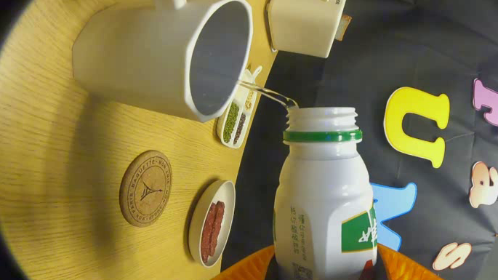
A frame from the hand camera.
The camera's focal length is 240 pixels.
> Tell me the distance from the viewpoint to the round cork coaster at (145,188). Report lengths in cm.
22.4 centimetres
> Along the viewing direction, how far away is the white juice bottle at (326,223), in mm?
87 millimetres
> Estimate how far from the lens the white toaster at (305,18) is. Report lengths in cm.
42.3 centimetres
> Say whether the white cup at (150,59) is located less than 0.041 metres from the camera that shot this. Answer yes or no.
no
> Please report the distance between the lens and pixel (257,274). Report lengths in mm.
103 millimetres
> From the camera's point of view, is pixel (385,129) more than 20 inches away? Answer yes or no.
yes
